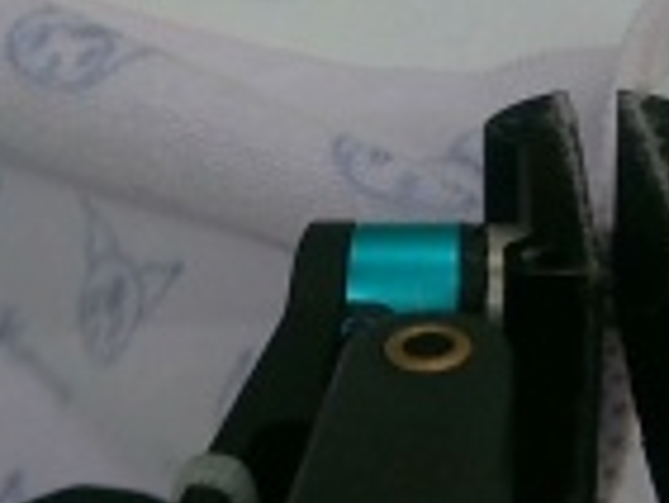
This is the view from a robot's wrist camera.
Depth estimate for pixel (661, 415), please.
About 83 millimetres.
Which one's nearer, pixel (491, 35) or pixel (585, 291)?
Pixel (585, 291).
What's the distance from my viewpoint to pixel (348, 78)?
About 227 millimetres.
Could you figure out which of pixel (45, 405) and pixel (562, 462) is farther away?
Pixel (45, 405).
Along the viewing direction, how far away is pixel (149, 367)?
About 190 millimetres.
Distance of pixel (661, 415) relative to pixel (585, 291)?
About 13 millimetres.
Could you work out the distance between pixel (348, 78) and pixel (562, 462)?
About 155 millimetres.
